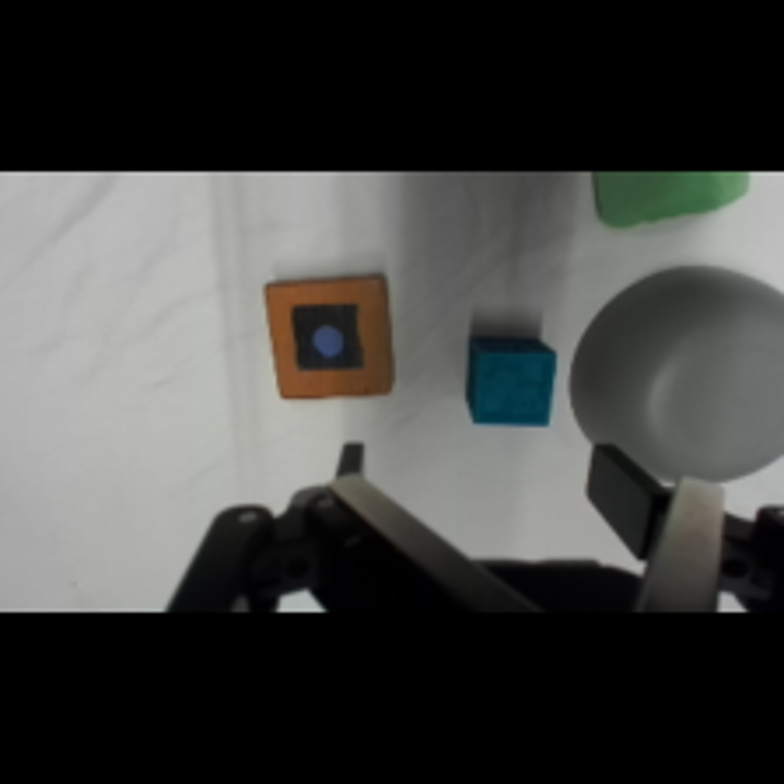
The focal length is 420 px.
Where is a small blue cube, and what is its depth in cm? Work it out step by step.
Position in the image: (509, 383)
Endpoints: (470, 381), (554, 381)
Apparent size = 554 − 470 = 84 px
True size ≈ 6.0 cm
Depth = focal length × true size / apparent size = 420 × 6.0 / 84 = 30.0 cm
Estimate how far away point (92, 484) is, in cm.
40.3
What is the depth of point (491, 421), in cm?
31.0
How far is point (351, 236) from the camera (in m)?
0.33
